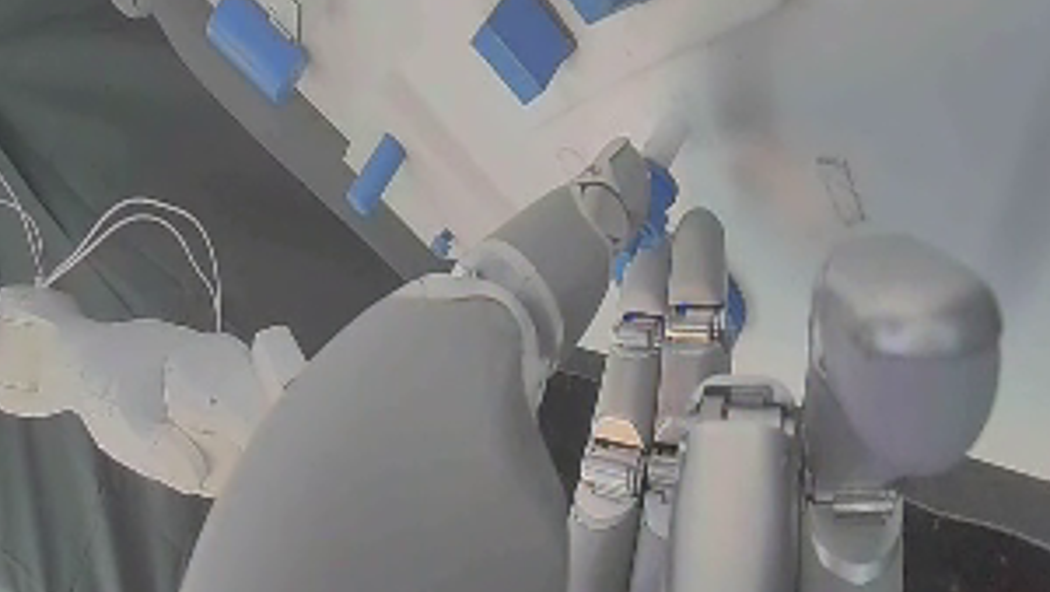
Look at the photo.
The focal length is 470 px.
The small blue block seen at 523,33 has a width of 2.1 cm.
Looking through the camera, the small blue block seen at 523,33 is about 11.0 cm away.
